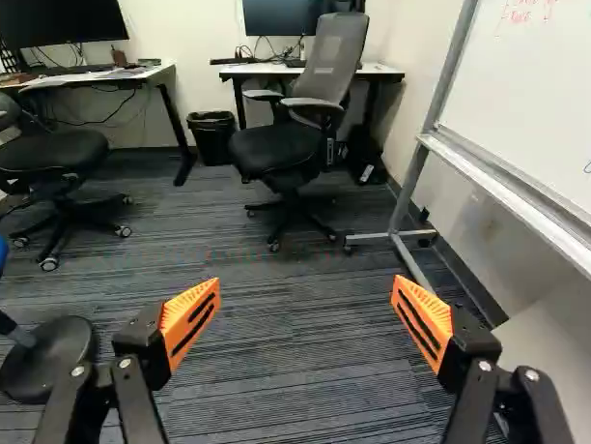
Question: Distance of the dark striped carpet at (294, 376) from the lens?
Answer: ~83 centimeters

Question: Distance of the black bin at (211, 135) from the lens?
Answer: ~204 centimeters

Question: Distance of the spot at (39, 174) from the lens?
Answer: ~106 centimeters

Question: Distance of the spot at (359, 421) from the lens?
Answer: ~72 centimeters

